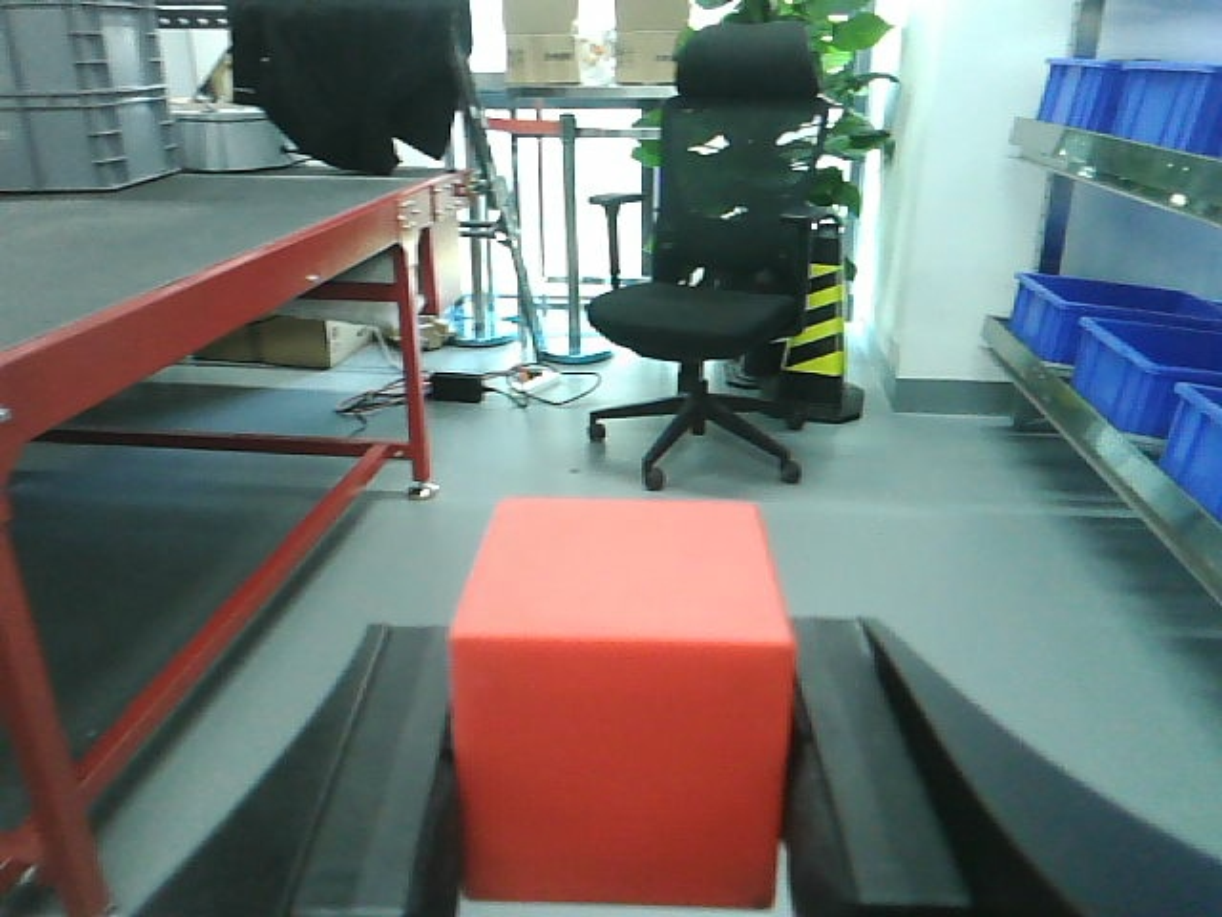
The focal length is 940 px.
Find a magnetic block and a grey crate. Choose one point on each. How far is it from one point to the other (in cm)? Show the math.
Magnetic block: pixel (621, 635), depth ≈ 8.5 cm
Grey crate: pixel (96, 142), depth ≈ 219.3 cm
Gap across the image ≈ 136.8 cm
Depth gap = 219.3 − 8.5 = 210.8 cm
Total distance = √(gap across the image² + depth gap²) = √(136.8² + 210.8²) = 251.3 cm
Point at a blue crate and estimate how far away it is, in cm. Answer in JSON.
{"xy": [1051, 300], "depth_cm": 226.3}
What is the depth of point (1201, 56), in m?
2.391
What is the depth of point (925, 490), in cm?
241.8
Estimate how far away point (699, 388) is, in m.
2.592
